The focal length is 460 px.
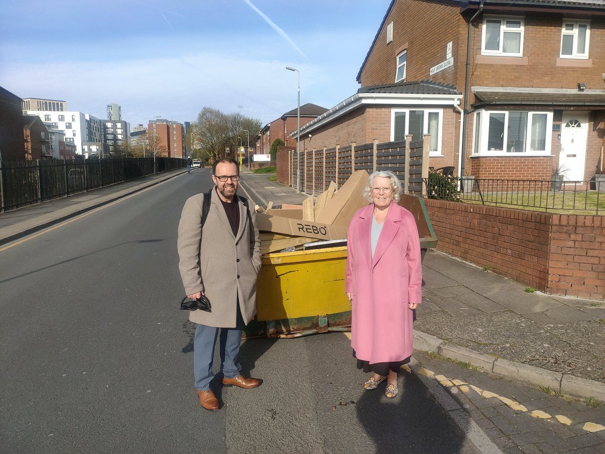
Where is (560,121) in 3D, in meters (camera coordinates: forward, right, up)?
(15.84, 8.96, 3.66)

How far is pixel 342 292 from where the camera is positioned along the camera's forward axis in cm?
459

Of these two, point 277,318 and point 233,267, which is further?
point 277,318

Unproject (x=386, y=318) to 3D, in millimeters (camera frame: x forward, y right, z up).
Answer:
(3277, 602, -657)

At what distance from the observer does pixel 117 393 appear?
358 centimetres

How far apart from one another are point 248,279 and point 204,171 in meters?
56.7

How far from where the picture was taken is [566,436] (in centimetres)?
301

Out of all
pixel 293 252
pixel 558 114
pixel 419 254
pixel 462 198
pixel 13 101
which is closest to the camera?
pixel 419 254

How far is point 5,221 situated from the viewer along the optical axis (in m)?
13.3

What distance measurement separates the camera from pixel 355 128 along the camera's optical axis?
57.3ft

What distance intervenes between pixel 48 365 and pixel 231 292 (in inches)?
80.3

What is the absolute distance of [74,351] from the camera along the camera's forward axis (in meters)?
4.37

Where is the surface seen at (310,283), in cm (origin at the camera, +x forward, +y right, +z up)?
(445, 8, -55)

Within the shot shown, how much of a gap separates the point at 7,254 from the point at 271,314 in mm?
7137

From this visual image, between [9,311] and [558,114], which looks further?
[558,114]

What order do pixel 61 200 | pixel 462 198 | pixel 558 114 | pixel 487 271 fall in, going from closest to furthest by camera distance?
pixel 487 271 < pixel 462 198 < pixel 558 114 < pixel 61 200

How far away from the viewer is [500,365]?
388 cm

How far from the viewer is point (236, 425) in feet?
10.4

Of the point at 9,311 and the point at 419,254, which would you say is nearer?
the point at 419,254

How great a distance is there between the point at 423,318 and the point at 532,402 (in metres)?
1.65

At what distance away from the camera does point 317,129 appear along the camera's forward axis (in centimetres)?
2405

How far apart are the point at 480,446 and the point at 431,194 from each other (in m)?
6.56

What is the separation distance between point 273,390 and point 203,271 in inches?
45.8
